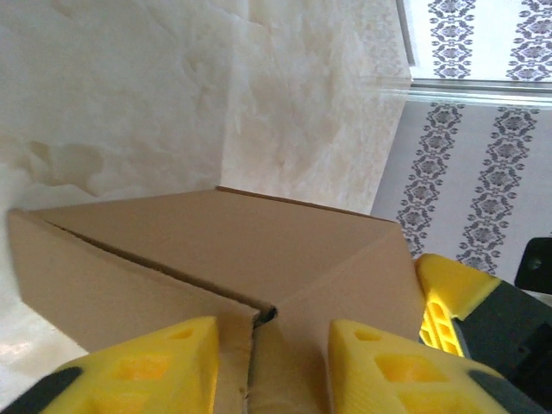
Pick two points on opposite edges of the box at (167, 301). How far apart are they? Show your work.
Real size ≈ 21.7 cm
Edge pixels: (23, 301), (423, 301)
Size in the image = 423 - 23 = 400 px
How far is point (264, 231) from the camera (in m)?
0.163
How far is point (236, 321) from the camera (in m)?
0.090
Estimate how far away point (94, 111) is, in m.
0.189
